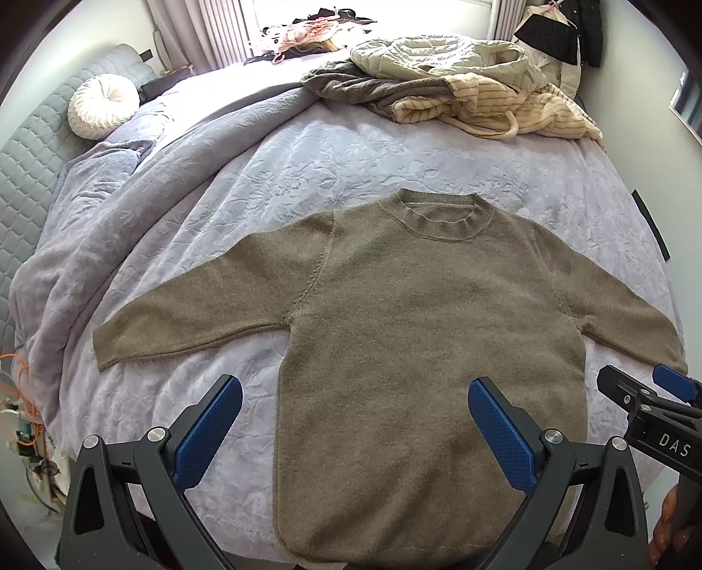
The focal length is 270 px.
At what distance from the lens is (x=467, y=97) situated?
0.407 meters

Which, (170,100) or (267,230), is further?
(170,100)

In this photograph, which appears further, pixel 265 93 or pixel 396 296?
pixel 265 93

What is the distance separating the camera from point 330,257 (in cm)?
36.7

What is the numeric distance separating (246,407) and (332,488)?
14.2 cm

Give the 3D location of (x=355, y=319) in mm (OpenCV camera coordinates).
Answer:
(4, 26, 328)

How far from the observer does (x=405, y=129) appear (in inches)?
18.78

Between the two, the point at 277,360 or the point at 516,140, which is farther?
the point at 516,140

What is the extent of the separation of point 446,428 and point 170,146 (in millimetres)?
763

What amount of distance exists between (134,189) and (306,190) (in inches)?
14.48

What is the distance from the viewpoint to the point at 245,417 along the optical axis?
0.290 meters

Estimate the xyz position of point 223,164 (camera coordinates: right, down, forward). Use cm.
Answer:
(-27.4, -28.3, 47.6)

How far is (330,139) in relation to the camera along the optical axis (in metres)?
0.485

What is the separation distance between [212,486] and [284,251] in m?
0.342

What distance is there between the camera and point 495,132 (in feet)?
1.457

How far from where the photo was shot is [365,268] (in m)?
0.356

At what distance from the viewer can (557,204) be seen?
380mm
